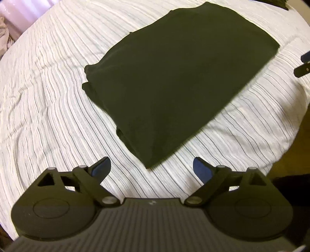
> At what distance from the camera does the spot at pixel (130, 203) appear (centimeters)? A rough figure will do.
About 6 centimeters.
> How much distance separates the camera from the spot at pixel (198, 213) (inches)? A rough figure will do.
About 2 inches.
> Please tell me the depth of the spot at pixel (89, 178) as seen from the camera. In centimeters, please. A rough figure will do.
About 8 centimeters.
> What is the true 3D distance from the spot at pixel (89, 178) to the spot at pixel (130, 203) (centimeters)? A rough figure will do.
About 3 centimeters.
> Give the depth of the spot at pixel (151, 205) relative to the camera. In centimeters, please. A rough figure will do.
About 6 centimeters.
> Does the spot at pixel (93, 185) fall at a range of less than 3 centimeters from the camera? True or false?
False.
